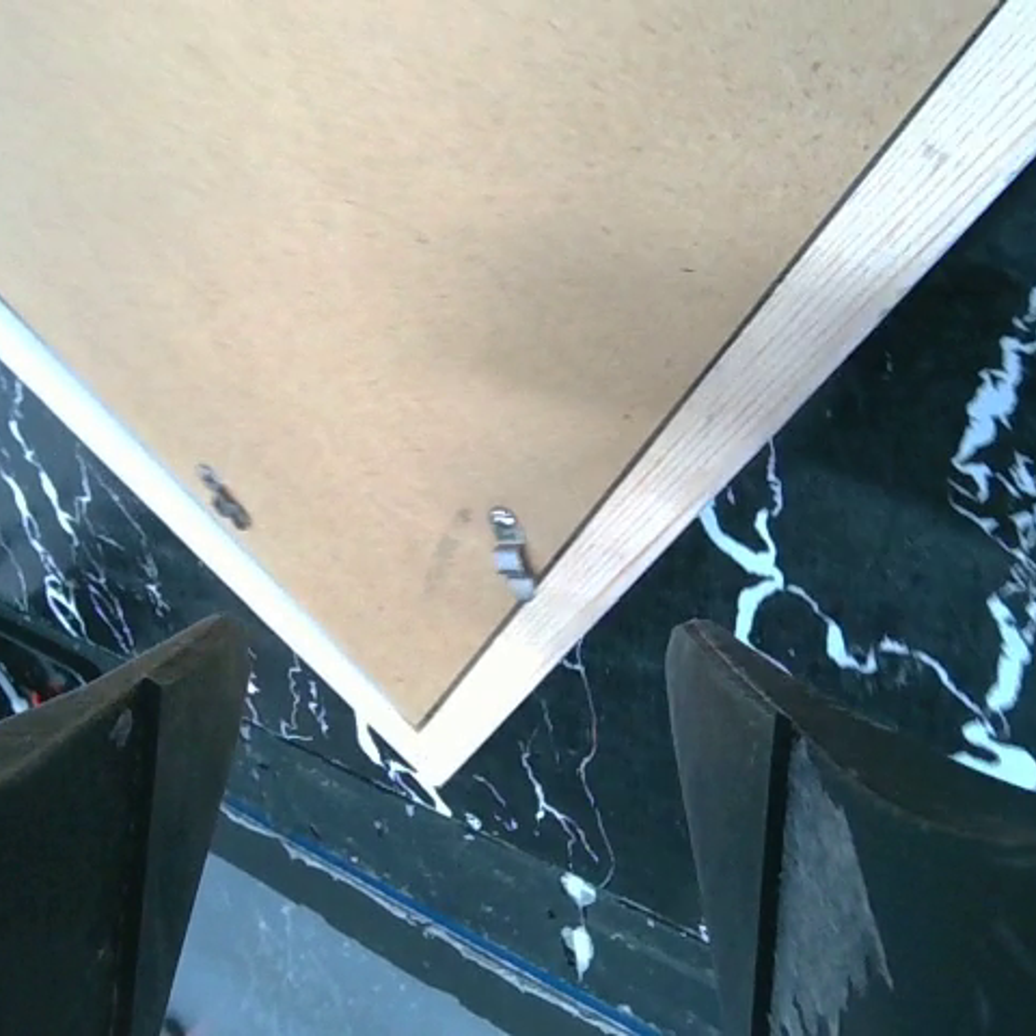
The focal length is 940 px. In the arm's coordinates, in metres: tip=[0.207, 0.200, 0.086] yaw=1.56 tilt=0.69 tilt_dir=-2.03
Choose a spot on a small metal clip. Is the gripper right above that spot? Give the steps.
Small metal clip: at (508, 534)
Where the gripper would land: (644, 471)
Gap right in the picture ≈ -0.034 m
Gap up in the picture ≈ -0.029 m
Picture right, in the arm's axes = (cos(yaw), sin(yaw)) = (cos(1.56), sin(1.56)) = (0.011, 1.000)
Picture up, in the arm's axes = (-sin(yaw), cos(yaw)) = (-1.000, 0.011)
Move = gap right * picture right + gap up * picture up = -0.034 * (0.011, 1.000) + (-0.029) * (-1.000, 0.011) = (0.029, -0.034) m
Target = tip + move = (0.207, 0.200) + (0.029, -0.034) = (0.236, 0.166) m
Distance to move = sqrt(0.029^2 + (-0.034)^2) = 0.045 m
Lined up (within 0.02 m)? 0.045 >= 0.02, so no
